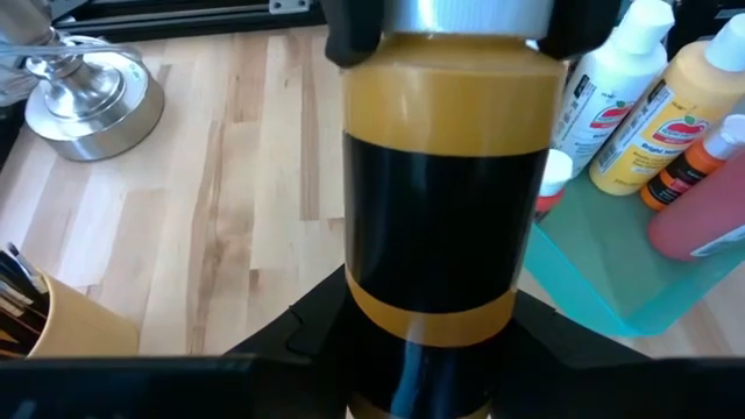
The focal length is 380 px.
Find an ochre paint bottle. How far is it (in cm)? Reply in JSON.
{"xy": [696, 92], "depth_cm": 24.5}
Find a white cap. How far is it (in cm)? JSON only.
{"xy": [557, 172], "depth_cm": 25.2}
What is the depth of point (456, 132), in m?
0.051
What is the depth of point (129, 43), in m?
0.478
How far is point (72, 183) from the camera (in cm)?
38.3
